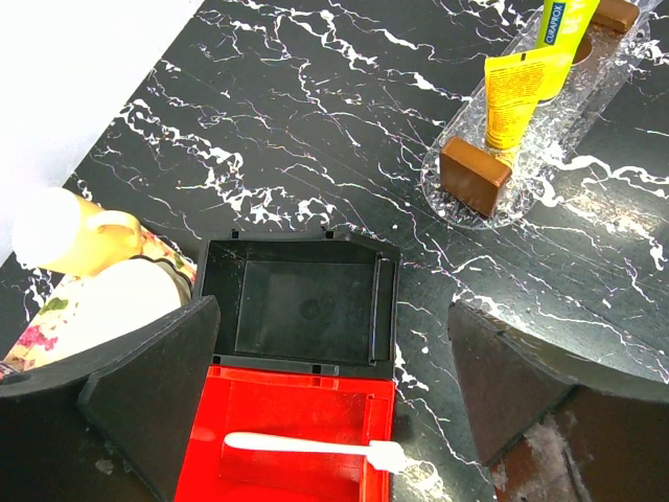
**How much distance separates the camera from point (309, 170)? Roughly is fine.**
~460 millimeters

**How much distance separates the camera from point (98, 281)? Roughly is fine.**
~398 millimeters

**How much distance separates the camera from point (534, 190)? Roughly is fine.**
~396 millimeters

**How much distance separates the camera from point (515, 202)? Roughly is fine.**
~397 millimeters

